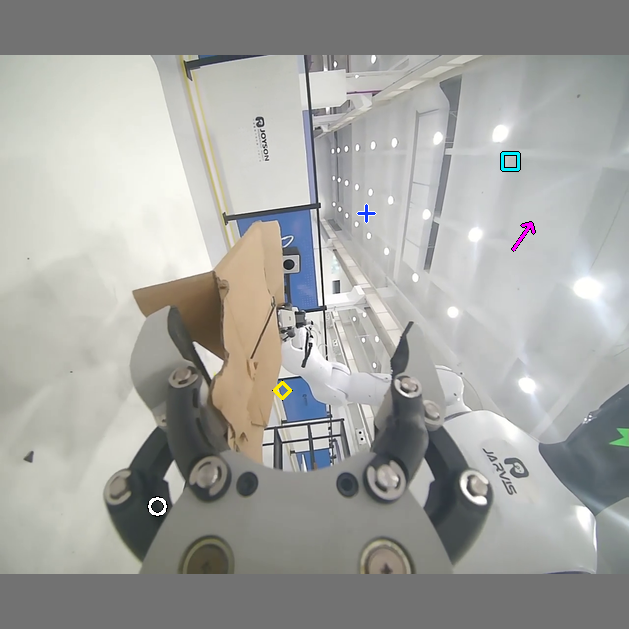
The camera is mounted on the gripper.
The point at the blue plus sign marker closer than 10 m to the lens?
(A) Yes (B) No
(A) Yes
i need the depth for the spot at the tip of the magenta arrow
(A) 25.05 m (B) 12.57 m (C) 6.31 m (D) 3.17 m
(D) 3.17 m
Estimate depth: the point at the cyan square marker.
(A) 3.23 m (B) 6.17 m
(A) 3.23 m
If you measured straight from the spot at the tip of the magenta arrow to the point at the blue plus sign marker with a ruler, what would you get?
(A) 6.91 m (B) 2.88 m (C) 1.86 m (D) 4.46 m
(D) 4.46 m
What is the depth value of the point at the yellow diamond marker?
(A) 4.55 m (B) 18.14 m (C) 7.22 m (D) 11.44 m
(A) 4.55 m
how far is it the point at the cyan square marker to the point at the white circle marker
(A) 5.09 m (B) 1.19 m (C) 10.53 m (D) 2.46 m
(A) 5.09 m
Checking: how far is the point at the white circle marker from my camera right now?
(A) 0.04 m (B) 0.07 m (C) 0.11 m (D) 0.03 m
(B) 0.07 m
